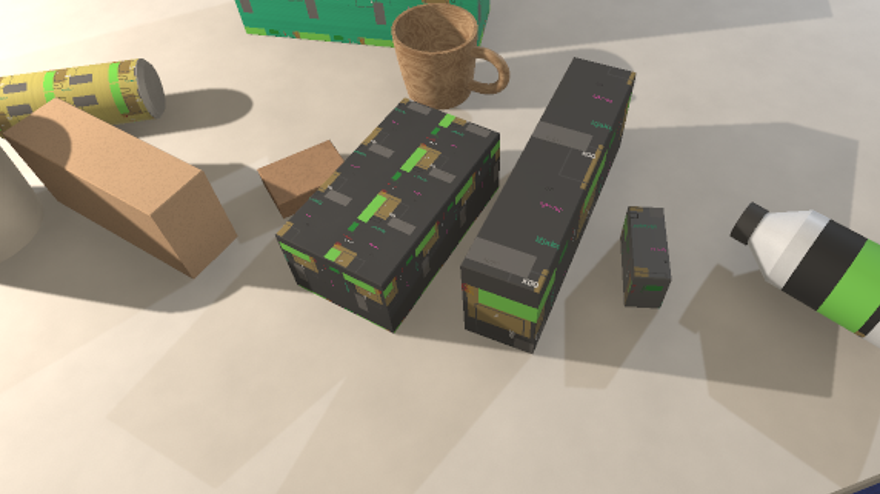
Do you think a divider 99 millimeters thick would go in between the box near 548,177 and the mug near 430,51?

No

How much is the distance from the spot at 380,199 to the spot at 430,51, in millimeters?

229 millimeters

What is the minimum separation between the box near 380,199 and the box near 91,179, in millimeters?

71 millimeters

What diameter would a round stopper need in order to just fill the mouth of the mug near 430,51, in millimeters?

69 millimeters

